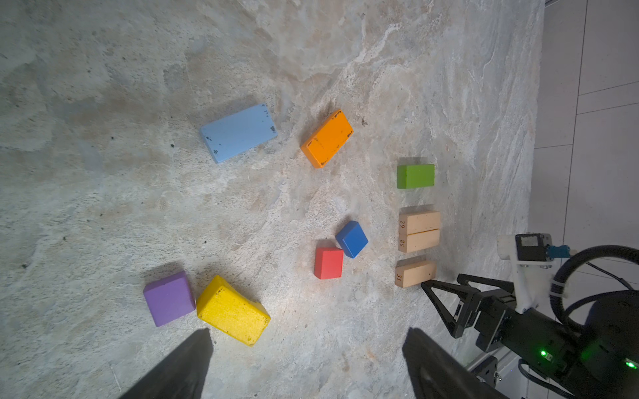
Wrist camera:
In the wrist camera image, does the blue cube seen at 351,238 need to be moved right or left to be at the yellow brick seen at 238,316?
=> left
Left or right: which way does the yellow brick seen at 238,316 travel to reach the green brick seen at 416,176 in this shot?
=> right
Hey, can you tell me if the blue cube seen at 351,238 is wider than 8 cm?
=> no
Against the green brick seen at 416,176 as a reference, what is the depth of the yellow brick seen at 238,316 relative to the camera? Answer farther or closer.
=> closer
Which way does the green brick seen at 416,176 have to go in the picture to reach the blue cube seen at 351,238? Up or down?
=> down
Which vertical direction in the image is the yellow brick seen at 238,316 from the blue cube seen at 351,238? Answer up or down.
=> down
